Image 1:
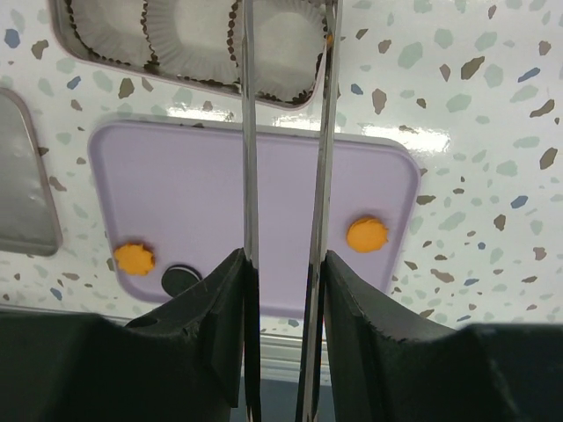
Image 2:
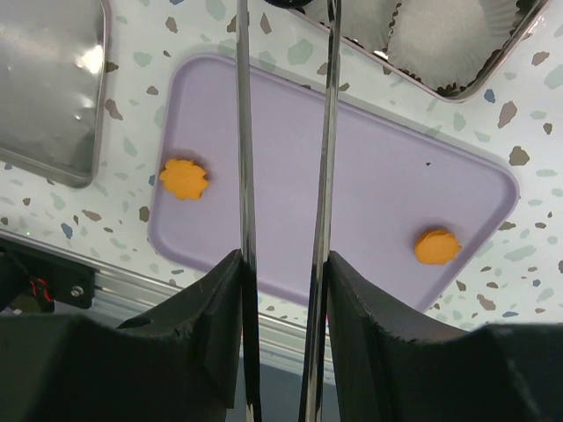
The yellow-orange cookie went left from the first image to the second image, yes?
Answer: Yes
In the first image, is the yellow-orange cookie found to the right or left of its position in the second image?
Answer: Right
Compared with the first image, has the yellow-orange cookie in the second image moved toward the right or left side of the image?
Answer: Left
